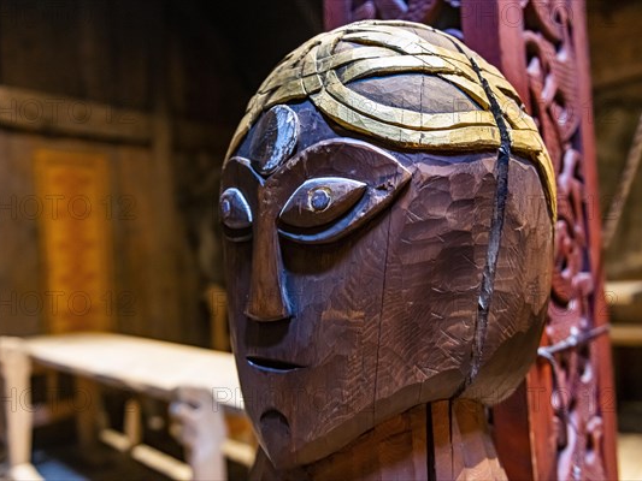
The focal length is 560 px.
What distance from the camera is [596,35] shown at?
2.48 m

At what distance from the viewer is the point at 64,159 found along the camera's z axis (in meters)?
2.76

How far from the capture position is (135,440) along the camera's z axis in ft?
8.54

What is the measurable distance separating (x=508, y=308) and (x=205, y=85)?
9.24 feet

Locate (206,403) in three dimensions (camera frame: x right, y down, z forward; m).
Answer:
(-0.28, 0.40, 1.37)

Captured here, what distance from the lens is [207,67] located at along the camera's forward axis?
120 inches

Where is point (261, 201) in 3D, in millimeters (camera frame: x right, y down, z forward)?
(-65, -43, 616)

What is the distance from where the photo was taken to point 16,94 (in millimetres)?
2608

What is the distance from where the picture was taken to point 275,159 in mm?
606

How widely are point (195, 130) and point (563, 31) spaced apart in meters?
2.56

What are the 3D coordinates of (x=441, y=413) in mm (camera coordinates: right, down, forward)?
(140, 200, 643)

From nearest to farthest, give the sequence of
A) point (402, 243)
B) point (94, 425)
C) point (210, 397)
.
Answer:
point (402, 243) < point (210, 397) < point (94, 425)

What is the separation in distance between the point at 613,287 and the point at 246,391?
6.63 ft

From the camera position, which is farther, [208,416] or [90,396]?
[90,396]

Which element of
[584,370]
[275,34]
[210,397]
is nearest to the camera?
[584,370]

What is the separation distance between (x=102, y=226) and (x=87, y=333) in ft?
1.81

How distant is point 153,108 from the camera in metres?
3.13

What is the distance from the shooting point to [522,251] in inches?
24.1

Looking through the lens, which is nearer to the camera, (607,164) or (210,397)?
(210,397)

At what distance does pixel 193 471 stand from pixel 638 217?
203 cm

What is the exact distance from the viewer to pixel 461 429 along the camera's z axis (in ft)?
2.18

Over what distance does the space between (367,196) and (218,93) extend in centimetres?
267
